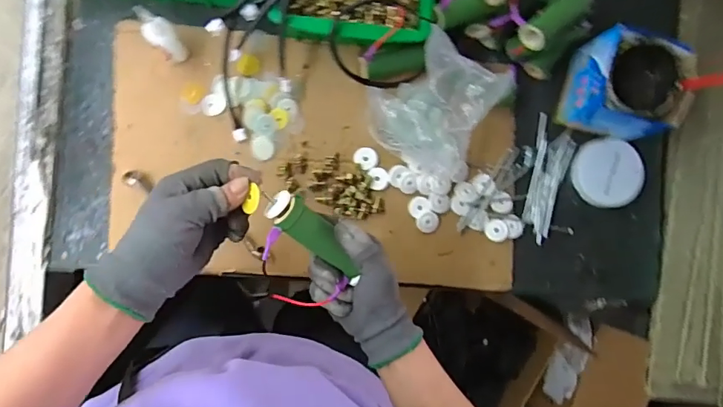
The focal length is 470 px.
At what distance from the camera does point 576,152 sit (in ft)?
2.035

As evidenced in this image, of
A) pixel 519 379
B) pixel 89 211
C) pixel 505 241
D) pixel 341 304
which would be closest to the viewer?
pixel 341 304

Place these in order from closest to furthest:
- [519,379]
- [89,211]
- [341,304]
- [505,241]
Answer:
[341,304] → [89,211] → [505,241] → [519,379]

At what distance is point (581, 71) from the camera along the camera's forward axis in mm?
576

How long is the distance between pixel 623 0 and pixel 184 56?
61.3 cm

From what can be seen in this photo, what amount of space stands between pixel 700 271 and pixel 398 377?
0.454 metres

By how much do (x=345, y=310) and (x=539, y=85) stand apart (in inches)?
15.37

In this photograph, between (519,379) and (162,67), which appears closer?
(162,67)

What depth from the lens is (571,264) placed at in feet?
2.033

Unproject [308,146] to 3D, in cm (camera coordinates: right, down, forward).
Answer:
(-6.5, -6.9, 57.4)

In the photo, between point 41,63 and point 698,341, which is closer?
point 41,63

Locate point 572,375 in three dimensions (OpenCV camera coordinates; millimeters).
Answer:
(494, 403, 1112)

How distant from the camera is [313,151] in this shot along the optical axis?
574 mm

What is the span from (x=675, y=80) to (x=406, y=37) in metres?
0.301

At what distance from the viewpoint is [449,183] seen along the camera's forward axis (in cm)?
58.3

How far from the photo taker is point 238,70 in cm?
56.6

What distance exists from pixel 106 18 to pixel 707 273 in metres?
0.802

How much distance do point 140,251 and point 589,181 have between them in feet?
1.749

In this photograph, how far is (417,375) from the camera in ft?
1.379

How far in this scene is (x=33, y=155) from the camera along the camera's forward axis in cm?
54.7

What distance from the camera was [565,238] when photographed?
616 millimetres

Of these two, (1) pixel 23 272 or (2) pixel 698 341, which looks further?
(2) pixel 698 341

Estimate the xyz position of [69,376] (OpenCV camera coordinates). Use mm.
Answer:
(-206, 122, 322)
